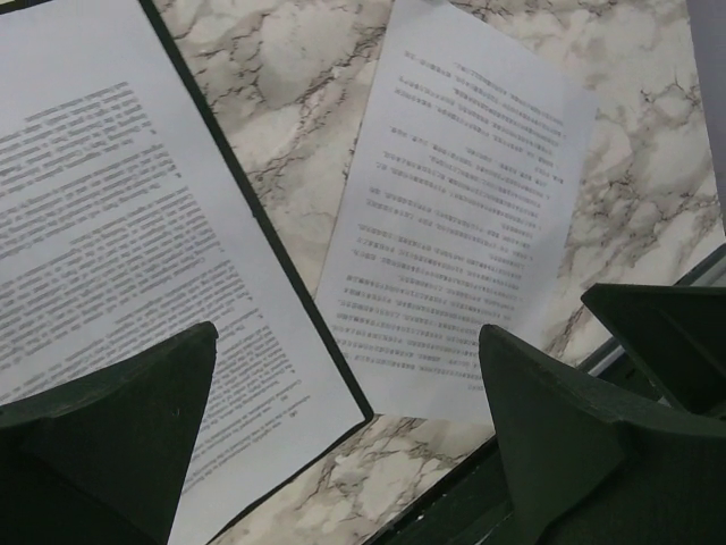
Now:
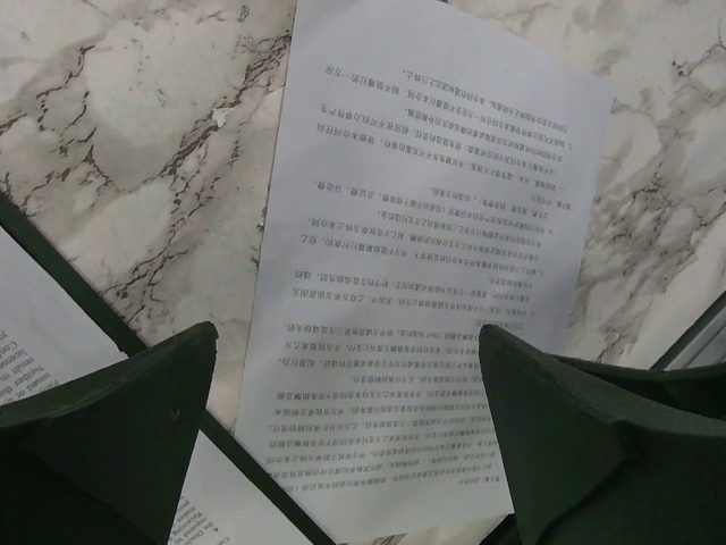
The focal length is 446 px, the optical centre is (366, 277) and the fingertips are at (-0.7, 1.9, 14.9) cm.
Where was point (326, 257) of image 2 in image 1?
[392, 181]
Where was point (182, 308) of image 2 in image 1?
[294, 196]
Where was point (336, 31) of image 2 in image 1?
[414, 29]
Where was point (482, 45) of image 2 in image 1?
[507, 55]
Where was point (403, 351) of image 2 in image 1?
[436, 265]
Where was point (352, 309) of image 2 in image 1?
[405, 223]
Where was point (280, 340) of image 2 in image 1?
[354, 235]
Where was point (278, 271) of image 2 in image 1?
[359, 185]
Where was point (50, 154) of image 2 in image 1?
[233, 76]
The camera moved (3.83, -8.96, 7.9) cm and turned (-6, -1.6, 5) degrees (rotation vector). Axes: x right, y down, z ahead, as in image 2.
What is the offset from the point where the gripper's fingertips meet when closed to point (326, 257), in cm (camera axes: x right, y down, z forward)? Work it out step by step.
Match in image 1: (392, 181)
Lens distortion: small
With the camera's turn undone = (392, 181) rotated by (6, 1.6, -5) degrees = (395, 128)
Disparity in y = 128 - 257 = -129 px
Pixels from centre = 128 - 277 = -149 px
Depth = (focal length · move down - pixels from centre · move ahead) / disparity = (446 · (-8.96) - (-149) · 7.9) / (-129) = (-3996.16 - (-1177.1)) / (-129) = -2819.06 / (-129) = 21.9 cm
Right of the camera = (x - centre x) · depth / focal length = (326 - 366) · 21.9 / 446 = -2.0 cm
Down from the camera = (y - centre y) · depth / focal length = (257 - 277) · 21.9 / 446 = -1.0 cm
Offset = (right, down, depth) - fingertips = (-2.0, -1.0, 21.9) - (-0.7, 1.9, 14.9) = (-1.3, -2.9, 7.0) cm
If I closed now, would that point be between the fingertips? no
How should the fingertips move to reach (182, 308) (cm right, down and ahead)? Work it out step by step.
Match in image 1: (294, 196)
Lens distortion: small
With the camera's turn undone = (294, 196) rotated by (6, 1.6, -5) degrees = (296, 153)
Disparity in y = 153 - 308 = -155 px
Pixels from centre = 153 - 277 = -124 px
Depth = (focal length · move down - pixels from centre · move ahead) / disparity = (446 · (-8.96) - (-124) · 7.9) / (-155) = (-3996.16 - (-979.6)) / (-155) = -3016.56 / (-155) = 19.5 cm
Right of the camera = (x - centre x) · depth / focal length = (182 - 366) · 19.5 / 446 = -8.0 cm
Down from the camera = (y - centre y) · depth / focal length = (308 - 277) · 19.5 / 446 = 1.4 cm
Offset = (right, down, depth) - fingertips = (-8.0, 1.4, 19.5) - (-0.7, 1.9, 14.9) = (-7.3, -0.5, 4.6) cm
If I closed now, would that point be between the fingertips? no
